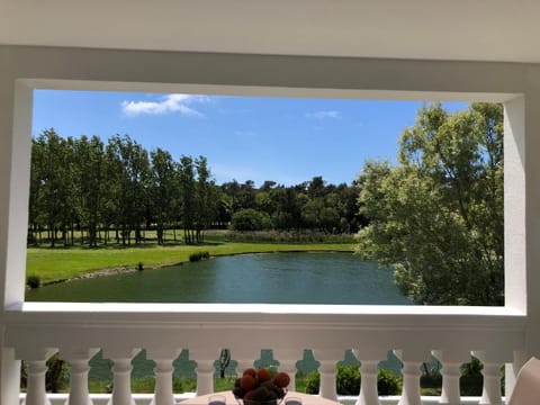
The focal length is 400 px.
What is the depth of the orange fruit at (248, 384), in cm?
118.7
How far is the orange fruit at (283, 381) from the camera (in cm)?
121.0
